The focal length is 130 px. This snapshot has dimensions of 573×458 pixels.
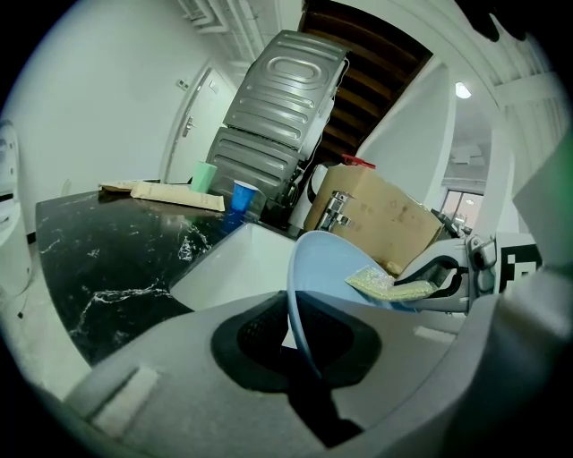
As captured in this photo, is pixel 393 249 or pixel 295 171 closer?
pixel 393 249

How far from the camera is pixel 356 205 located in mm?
452

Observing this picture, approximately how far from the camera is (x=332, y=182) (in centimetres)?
66.1

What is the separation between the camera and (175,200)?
239 millimetres

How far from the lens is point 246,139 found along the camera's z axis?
0.629m

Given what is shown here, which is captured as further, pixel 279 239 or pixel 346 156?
pixel 346 156

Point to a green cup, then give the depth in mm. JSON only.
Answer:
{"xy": [204, 174], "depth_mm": 337}

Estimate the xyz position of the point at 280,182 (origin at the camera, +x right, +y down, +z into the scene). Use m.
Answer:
(-0.044, -0.229, 0.689)

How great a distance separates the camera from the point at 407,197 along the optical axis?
416mm

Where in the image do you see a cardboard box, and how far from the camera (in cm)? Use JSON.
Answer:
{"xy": [385, 216], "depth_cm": 45.3}

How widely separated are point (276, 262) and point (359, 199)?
355mm

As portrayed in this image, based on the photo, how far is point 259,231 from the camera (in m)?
0.386

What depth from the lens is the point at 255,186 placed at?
70.1cm

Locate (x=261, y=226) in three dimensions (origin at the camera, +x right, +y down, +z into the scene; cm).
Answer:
(-7.9, 0.4, 38.4)

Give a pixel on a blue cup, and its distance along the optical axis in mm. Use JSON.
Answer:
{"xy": [242, 195], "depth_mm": 361}

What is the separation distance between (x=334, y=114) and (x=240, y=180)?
1.647m

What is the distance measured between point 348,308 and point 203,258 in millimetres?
177

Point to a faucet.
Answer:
(332,210)

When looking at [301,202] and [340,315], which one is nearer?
[340,315]

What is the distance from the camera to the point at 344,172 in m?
0.557

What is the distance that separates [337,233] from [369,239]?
140 millimetres
